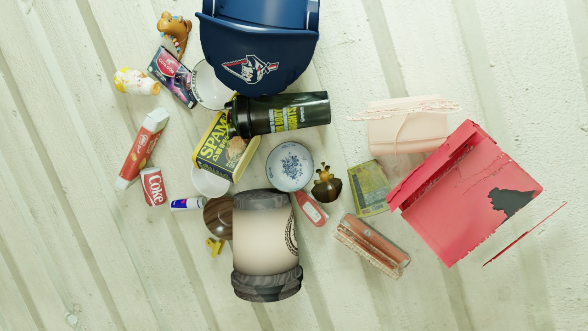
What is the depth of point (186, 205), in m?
1.076
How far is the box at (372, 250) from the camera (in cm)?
96.0
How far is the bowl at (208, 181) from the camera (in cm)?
103.2
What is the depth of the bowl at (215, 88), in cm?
95.6
